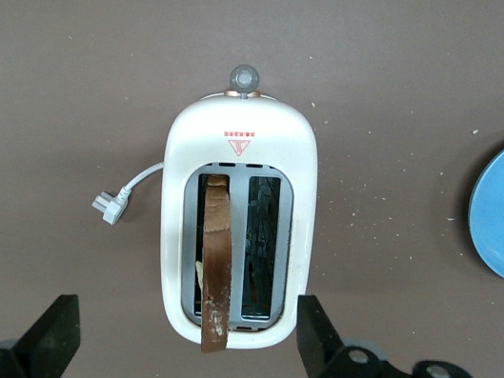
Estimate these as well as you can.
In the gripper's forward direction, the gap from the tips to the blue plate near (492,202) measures 27.8 cm.
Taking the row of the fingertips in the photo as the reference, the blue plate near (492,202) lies above it.
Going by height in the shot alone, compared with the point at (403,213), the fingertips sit lower.
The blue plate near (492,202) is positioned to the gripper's right.
